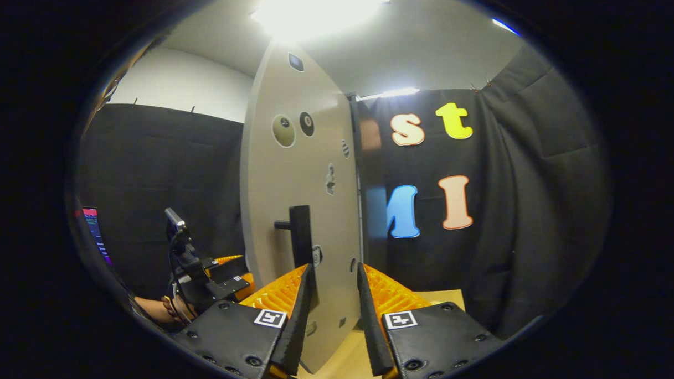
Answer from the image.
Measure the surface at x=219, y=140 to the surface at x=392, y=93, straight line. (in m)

1.266

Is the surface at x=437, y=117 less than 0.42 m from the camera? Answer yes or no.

No.

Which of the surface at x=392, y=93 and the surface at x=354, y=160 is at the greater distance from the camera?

surface at x=392, y=93

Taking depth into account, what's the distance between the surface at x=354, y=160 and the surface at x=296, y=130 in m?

0.247

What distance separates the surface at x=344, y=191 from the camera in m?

0.367

